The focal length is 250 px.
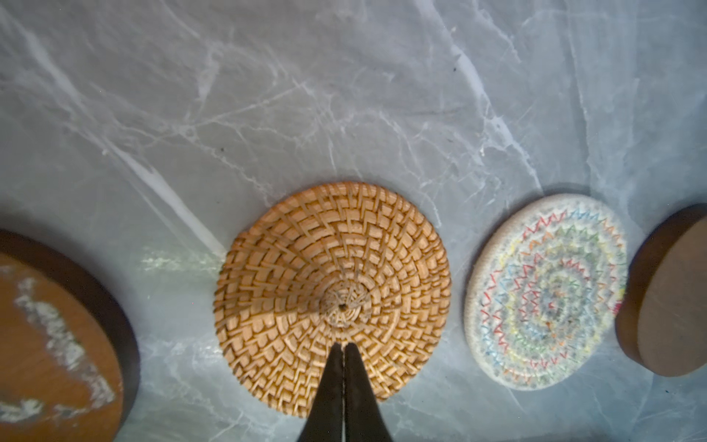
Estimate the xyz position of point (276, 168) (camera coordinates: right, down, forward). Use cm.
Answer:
(-2.7, -1.8, 9.9)

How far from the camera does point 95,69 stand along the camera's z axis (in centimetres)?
8.1

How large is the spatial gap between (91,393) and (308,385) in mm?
80

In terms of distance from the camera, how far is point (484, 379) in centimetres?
14.6

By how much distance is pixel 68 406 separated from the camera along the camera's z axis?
0.090 meters

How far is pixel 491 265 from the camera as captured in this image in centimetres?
12.2

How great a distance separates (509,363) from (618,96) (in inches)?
5.61

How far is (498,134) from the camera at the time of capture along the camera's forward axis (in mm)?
116

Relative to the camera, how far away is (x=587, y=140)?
128 millimetres

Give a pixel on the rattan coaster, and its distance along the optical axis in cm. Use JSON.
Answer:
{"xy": [332, 260], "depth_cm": 10.6}

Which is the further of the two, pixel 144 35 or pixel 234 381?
pixel 234 381

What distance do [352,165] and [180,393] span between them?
120 mm

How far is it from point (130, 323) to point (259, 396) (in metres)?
0.060

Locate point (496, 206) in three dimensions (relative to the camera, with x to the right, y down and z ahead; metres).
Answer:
(0.076, -0.005, 0.124)

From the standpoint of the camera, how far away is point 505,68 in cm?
11.1

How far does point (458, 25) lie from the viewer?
103 millimetres

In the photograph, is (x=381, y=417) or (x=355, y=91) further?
(x=355, y=91)

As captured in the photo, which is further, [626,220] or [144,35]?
[626,220]
